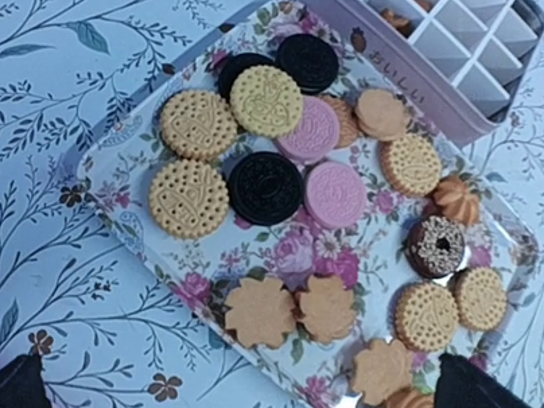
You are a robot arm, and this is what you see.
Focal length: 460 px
Does a rightward nudge carry the brown cookie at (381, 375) away from the centre or toward the centre of the image?
1) toward the centre 2) away from the centre
-> 2) away from the centre
Suppose the image is cut in two down the middle and only the right piece is saved. Is the brown cookie in the saved piece?
1) yes 2) no
-> 1) yes
